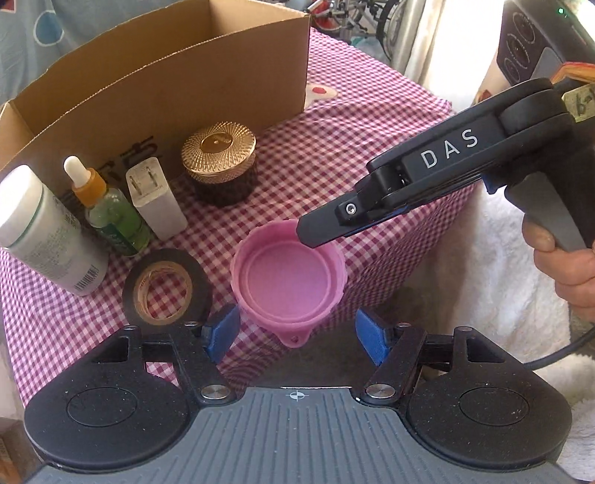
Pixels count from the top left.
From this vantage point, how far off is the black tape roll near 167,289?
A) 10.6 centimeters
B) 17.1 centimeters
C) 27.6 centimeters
B) 17.1 centimeters
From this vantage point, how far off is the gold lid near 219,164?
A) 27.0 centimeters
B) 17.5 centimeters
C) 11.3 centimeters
B) 17.5 centimeters
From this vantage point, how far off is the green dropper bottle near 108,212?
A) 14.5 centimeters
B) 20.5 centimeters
A) 14.5 centimeters
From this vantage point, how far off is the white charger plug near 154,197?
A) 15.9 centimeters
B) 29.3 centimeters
A) 15.9 centimeters
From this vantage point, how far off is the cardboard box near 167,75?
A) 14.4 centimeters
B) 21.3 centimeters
A) 14.4 centimeters
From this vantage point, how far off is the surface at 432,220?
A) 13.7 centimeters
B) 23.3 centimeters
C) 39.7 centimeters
B) 23.3 centimeters
